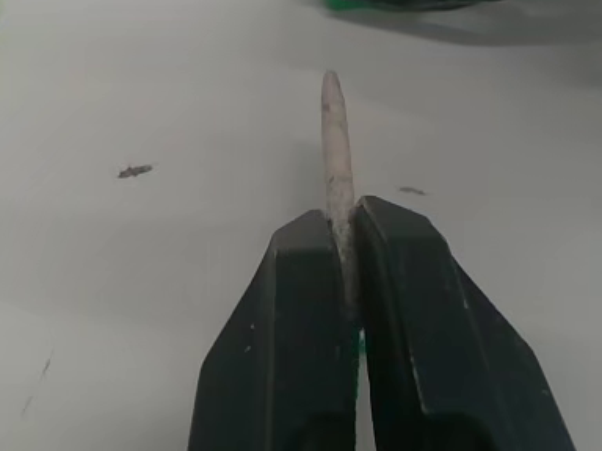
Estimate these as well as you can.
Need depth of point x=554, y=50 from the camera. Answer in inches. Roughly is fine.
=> Estimated at 6 inches.
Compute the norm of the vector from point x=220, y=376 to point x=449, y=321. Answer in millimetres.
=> I'd say 25 millimetres.
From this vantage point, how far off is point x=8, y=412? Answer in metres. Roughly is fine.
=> Looks like 0.11 metres.
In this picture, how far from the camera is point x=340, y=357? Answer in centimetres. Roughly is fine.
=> 7 centimetres.
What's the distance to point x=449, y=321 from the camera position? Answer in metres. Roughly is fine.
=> Around 0.07 metres.
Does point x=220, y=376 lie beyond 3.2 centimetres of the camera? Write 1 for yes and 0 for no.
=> 1
